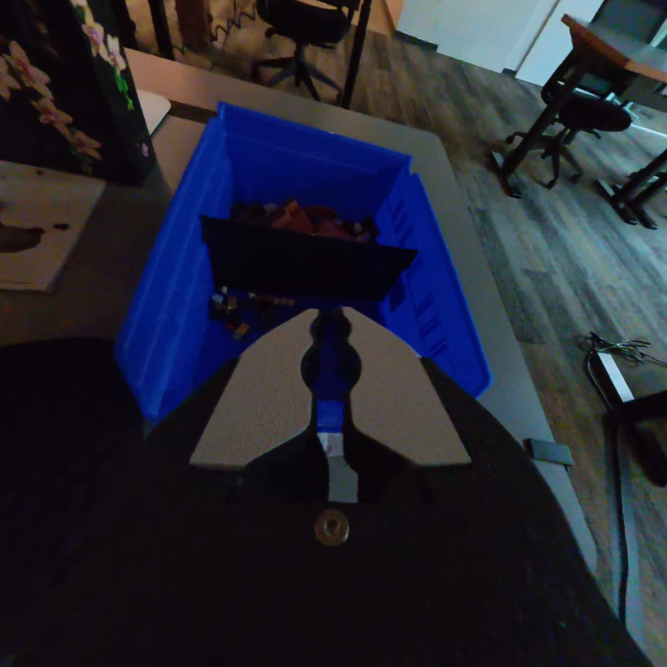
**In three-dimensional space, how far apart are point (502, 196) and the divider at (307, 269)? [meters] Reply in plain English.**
From point (502, 196) to the divider at (307, 269) it is 2.25 m.

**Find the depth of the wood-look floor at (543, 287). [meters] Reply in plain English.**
Relative to the camera, the wood-look floor at (543, 287) sits at a depth of 1.53 m.

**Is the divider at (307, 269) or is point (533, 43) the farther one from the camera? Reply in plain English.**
Checking the divider at (307, 269) against point (533, 43), the farther from the camera turns out to be point (533, 43).

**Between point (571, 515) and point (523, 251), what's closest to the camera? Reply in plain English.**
In the depth comparison of point (571, 515) and point (523, 251), the closer one is point (571, 515).

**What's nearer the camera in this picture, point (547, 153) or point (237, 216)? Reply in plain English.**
Of point (547, 153) and point (237, 216), the shallower in depth is point (237, 216).

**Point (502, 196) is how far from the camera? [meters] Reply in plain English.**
Point (502, 196) has a depth from the camera of 1.96 m.

